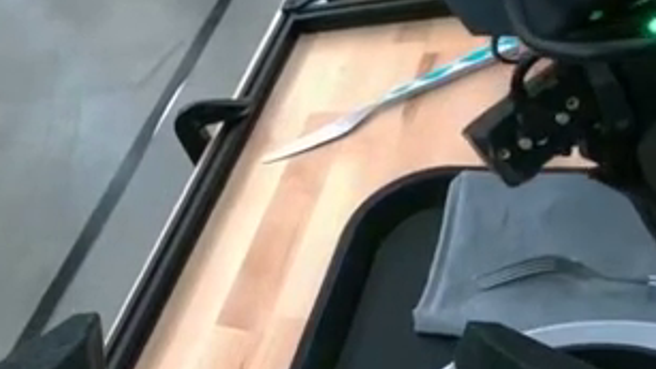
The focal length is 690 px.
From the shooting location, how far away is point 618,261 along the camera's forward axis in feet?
1.43

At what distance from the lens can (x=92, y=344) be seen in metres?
0.09

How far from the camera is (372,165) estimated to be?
22.24 inches

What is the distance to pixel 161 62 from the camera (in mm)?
2513

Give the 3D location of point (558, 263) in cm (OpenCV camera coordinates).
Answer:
(13.8, 4.9, 44.7)

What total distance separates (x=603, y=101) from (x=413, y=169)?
0.742ft

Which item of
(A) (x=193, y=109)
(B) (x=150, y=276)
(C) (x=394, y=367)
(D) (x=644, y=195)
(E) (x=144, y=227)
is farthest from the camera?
(E) (x=144, y=227)

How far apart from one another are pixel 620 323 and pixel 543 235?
0.08 meters

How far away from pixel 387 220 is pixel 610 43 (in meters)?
0.24

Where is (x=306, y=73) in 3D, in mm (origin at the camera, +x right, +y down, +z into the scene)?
(-24, -106, 679)

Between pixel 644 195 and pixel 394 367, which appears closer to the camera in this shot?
pixel 644 195

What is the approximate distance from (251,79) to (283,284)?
9.61 inches

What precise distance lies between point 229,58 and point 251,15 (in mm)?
237

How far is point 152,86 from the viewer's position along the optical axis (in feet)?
7.94

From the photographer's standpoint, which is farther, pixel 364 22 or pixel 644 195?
pixel 364 22

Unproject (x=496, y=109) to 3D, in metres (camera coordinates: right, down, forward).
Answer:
(0.079, -0.035, 0.352)

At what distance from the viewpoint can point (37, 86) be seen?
2746mm

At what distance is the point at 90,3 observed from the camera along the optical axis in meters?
3.12

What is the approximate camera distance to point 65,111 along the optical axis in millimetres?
2530

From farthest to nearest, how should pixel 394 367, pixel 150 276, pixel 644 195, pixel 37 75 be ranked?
pixel 37 75, pixel 150 276, pixel 394 367, pixel 644 195

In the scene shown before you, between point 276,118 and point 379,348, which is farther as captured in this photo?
point 276,118

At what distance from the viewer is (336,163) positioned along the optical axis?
0.58 m

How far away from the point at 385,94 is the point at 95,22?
2.66 metres
